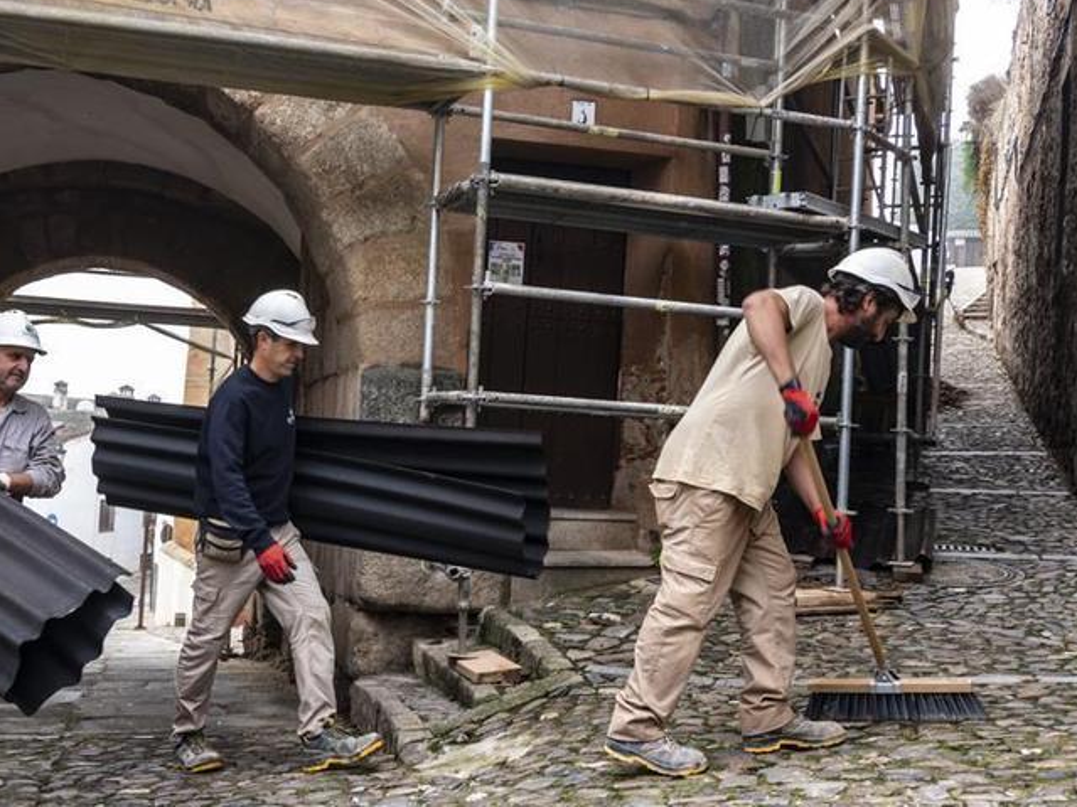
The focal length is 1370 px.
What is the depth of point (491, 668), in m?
5.008
